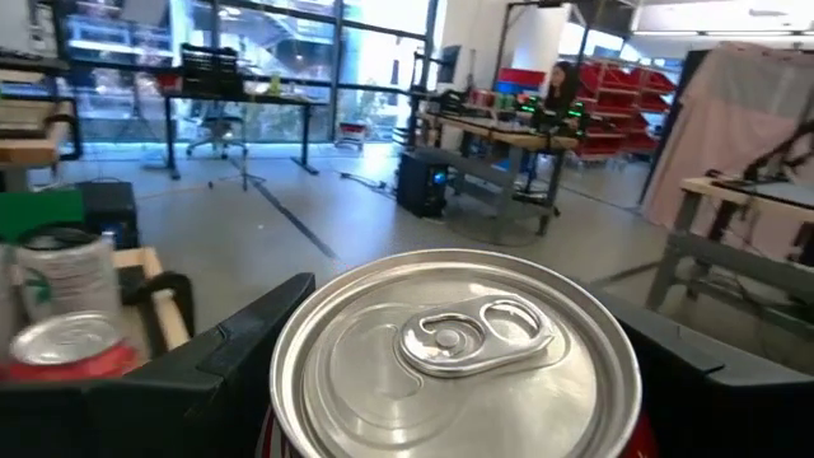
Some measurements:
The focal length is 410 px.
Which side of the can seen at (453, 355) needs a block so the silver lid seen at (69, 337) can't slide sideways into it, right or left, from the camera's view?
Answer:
left
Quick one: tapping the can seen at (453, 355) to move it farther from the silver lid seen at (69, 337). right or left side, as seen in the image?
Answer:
left
